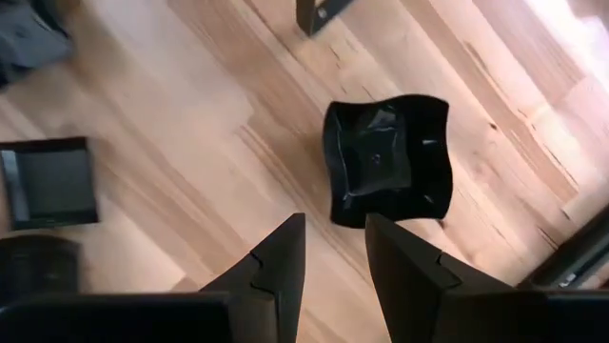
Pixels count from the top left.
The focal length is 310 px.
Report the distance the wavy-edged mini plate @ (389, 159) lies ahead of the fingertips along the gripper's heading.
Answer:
0.129 metres
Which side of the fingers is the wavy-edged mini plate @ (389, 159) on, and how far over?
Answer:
0.050 metres right
